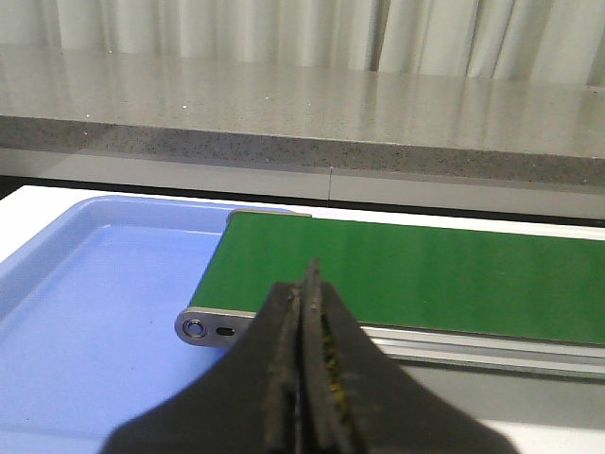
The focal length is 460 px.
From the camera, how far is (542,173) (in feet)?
1.944

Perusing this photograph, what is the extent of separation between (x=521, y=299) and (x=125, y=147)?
494 millimetres

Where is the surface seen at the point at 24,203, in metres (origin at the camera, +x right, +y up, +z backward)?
(-0.345, 0.003, -0.578)

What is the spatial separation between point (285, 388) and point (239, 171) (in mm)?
560

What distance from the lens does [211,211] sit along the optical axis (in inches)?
20.93

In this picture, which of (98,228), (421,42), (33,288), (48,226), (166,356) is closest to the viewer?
(166,356)

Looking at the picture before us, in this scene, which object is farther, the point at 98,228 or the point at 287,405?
the point at 98,228

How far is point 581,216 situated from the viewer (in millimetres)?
626

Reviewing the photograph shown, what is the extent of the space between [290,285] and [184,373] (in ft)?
0.860

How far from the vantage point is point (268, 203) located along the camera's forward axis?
645 millimetres

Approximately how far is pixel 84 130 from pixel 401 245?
434 mm

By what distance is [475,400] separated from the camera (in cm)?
33.3

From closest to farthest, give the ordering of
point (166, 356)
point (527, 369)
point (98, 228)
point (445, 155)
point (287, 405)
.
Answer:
point (287, 405) < point (527, 369) < point (166, 356) < point (98, 228) < point (445, 155)

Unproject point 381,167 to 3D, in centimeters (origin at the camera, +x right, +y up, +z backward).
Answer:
(10.1, 5.0, -60.2)

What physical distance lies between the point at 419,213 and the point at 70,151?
1.557ft

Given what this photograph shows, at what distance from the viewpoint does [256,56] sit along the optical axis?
1152 mm

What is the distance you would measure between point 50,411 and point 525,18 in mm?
1186

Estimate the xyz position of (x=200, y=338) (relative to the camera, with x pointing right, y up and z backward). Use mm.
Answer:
(-68, -87, -307)

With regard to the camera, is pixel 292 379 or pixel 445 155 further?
pixel 445 155

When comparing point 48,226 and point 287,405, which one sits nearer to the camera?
point 287,405

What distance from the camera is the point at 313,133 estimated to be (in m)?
0.604

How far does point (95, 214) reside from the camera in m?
0.527

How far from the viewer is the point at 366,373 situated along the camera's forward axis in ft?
0.247
